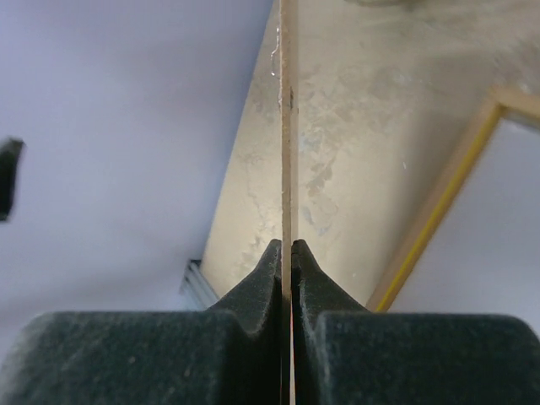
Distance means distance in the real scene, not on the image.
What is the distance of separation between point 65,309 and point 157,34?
0.57m

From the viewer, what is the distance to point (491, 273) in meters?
0.33

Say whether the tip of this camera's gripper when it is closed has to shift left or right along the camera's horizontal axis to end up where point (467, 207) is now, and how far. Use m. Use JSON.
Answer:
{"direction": "right", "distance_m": 0.190}

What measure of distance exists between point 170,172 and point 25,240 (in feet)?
0.92

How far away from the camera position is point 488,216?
13.27 inches

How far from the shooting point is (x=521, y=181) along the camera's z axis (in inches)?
12.44

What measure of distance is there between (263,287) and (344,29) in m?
0.53

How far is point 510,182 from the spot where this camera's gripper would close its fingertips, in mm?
278

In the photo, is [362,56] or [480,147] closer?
[480,147]

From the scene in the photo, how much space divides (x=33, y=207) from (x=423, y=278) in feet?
2.12

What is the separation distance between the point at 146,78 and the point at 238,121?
20.0 centimetres

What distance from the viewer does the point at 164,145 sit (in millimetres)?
736

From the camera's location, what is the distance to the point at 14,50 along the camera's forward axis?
1.876 ft

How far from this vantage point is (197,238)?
0.85 m

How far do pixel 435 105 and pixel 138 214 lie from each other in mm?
596

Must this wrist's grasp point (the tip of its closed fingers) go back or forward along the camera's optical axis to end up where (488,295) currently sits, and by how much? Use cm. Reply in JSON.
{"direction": "forward", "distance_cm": 17.9}

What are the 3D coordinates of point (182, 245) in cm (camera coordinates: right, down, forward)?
(-19.6, 9.7, 84.1)

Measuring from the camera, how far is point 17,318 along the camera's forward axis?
0.72 meters

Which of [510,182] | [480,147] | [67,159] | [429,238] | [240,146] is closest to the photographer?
[510,182]

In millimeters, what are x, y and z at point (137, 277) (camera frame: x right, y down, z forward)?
(-290, 164, 816)

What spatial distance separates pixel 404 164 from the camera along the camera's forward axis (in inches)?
16.59

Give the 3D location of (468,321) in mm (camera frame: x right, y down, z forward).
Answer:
(18, 11, 32)

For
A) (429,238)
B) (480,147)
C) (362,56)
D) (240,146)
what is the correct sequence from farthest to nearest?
1. (240,146)
2. (362,56)
3. (429,238)
4. (480,147)

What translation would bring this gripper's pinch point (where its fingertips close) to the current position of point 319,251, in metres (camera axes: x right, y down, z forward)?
(0.064, 0.052, 0.377)

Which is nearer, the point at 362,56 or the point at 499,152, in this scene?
the point at 499,152

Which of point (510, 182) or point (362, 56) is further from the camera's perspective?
point (362, 56)

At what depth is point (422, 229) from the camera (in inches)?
15.31
